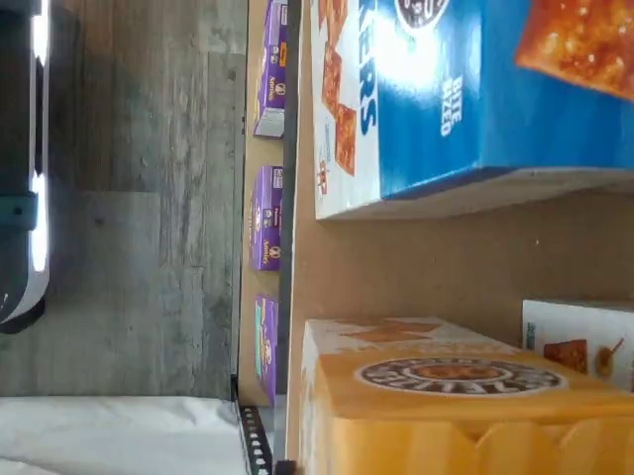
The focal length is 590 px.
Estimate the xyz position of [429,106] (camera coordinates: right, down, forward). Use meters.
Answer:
(0.027, -0.037, 0.157)

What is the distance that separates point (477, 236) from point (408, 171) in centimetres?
18.9

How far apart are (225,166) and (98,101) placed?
0.758 ft

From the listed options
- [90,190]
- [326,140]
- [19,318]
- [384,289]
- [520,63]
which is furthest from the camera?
[90,190]

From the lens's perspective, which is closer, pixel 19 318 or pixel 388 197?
pixel 388 197

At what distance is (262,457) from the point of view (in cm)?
71.0

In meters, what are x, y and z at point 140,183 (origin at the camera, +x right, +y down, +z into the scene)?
(-0.313, -0.109, 1.011)

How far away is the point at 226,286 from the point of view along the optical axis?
1.035 metres

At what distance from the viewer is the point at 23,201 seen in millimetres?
649

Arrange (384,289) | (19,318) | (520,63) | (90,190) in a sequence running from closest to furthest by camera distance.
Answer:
1. (520,63)
2. (384,289)
3. (19,318)
4. (90,190)

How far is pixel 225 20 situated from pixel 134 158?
0.289 meters

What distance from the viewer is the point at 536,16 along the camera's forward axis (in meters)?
0.125

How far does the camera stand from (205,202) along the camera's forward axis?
1.031 metres

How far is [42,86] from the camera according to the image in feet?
2.363

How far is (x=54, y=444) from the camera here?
94.1cm

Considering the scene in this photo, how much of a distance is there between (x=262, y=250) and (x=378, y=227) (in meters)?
0.453

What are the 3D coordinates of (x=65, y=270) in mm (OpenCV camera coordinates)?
(-426, 37, 986)

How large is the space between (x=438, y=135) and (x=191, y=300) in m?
0.917

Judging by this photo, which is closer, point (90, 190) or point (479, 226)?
point (479, 226)

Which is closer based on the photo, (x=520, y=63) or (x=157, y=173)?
(x=520, y=63)

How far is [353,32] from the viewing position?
0.235 meters

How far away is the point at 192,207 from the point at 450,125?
3.024 ft

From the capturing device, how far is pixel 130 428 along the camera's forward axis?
0.943 metres
